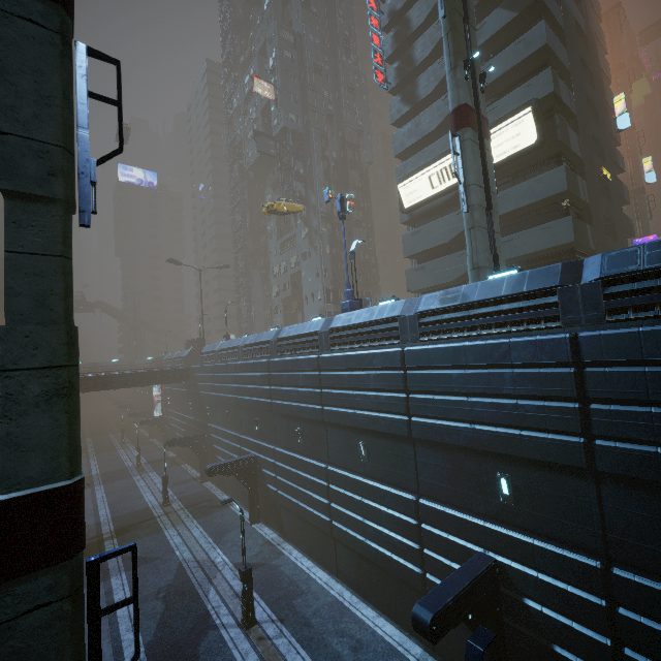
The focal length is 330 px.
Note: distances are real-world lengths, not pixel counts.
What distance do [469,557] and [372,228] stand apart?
46.1 metres

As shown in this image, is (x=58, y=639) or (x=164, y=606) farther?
(x=164, y=606)

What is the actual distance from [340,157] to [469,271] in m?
40.9

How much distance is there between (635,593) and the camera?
8008 millimetres

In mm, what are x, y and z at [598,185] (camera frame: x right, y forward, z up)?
(18740, 23109, 10146)

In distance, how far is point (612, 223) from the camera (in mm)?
24969

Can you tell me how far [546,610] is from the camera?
9.59m

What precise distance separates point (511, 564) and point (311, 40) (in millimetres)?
59682

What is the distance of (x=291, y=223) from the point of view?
50.3 meters

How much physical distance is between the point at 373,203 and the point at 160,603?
257ft

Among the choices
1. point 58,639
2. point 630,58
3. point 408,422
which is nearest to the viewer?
point 58,639

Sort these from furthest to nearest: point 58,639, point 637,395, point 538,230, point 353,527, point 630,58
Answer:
point 630,58 > point 538,230 > point 353,527 > point 637,395 > point 58,639

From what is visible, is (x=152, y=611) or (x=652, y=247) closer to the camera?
(x=652, y=247)

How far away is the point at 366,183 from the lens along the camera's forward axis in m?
51.3

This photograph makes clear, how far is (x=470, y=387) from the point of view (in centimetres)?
1127

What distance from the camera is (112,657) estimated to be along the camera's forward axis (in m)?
13.9

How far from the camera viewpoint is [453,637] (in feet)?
39.9

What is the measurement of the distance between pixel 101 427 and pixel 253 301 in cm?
5106

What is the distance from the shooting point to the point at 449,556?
12008mm

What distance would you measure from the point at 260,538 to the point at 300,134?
151ft

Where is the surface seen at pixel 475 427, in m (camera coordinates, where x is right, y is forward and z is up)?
(4.91, 11.18, -3.27)

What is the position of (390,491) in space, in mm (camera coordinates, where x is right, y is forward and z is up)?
(2601, 14227, -6913)

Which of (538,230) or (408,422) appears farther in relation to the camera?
(538,230)
